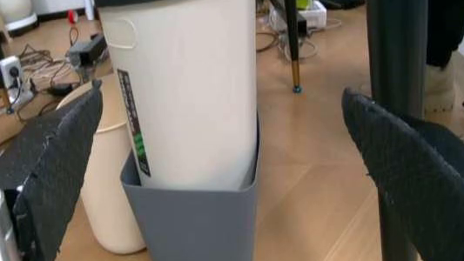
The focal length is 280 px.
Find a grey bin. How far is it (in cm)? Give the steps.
Position in the image: (198, 232)
Edge pixels: (131, 205), (256, 205)
Apparent size = 256 - 131 = 125 px
True size ≈ 17.8 cm
Depth = focal length · true size / apparent size = 280 · 17.8 / 125 = 39.9 cm
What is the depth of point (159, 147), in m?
0.37
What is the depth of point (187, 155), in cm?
36.1
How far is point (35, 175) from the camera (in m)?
0.07
